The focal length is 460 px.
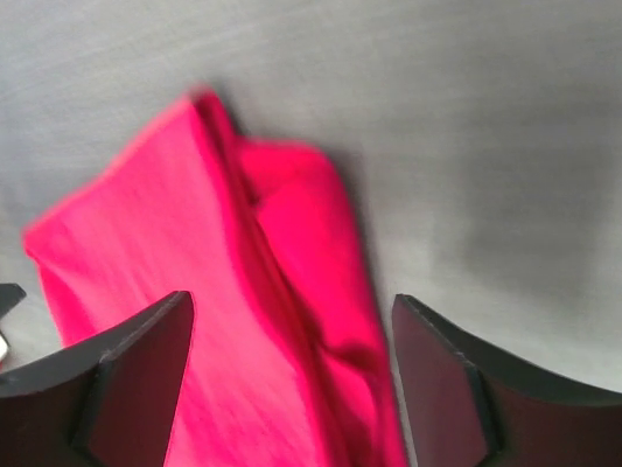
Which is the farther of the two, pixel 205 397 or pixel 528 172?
pixel 205 397

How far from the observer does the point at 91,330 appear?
288mm

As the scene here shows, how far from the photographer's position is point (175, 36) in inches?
8.22

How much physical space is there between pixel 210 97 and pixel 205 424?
171 mm

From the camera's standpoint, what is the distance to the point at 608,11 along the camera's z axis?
0.394 feet

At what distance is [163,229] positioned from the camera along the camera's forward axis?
21.7 centimetres

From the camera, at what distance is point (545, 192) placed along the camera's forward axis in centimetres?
14.0

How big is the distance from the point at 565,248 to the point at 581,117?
0.127 feet

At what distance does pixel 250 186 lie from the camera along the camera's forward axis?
0.628 feet

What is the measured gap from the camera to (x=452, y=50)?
5.67 inches

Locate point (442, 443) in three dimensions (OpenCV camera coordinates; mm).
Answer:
(28, 44, 94)

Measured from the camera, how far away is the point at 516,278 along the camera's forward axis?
0.498ft

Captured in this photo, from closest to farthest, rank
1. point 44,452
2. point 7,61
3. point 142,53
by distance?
point 44,452 → point 142,53 → point 7,61

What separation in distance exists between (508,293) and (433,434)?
7.1cm

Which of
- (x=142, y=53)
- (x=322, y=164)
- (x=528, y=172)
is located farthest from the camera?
(x=142, y=53)

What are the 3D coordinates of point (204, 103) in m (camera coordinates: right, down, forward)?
(-0.045, -0.055, 0.192)

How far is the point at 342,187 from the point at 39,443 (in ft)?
0.45

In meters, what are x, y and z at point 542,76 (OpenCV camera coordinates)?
(0.066, -0.045, 0.132)

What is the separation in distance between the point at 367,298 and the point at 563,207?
3.03 inches

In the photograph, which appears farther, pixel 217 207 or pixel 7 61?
pixel 7 61

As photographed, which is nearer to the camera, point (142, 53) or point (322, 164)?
point (322, 164)

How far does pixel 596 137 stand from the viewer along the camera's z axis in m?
0.13
